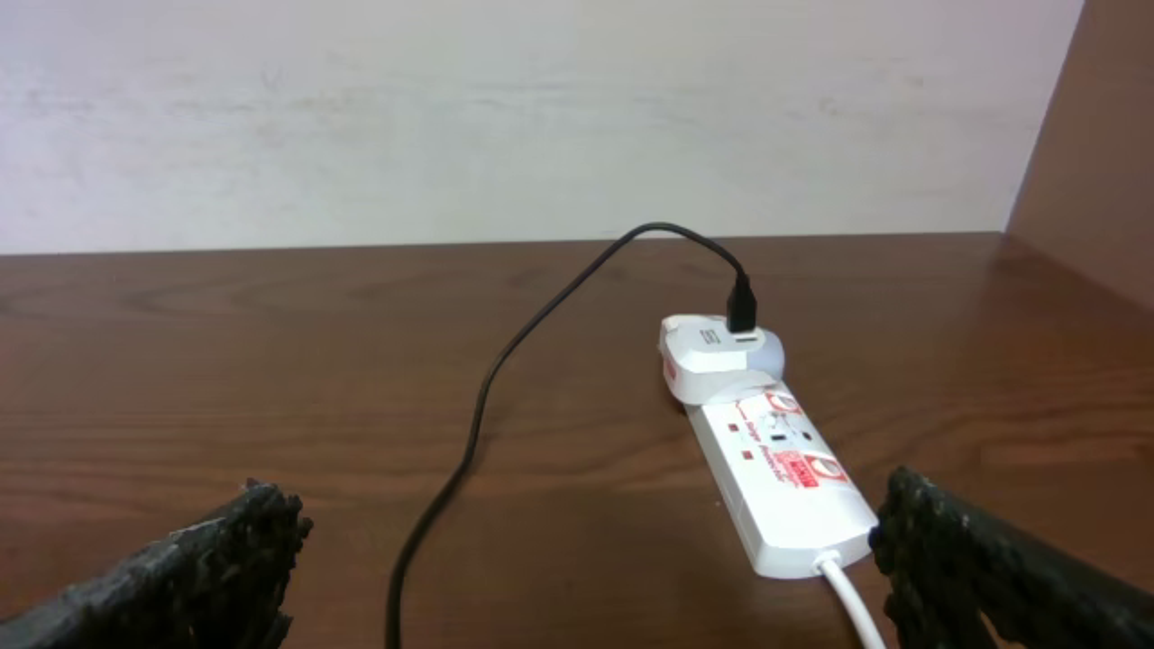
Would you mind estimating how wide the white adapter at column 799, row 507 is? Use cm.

6.4 centimetres.

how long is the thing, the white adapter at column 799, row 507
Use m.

0.156 metres.

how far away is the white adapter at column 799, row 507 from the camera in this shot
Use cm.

28.0 centimetres.

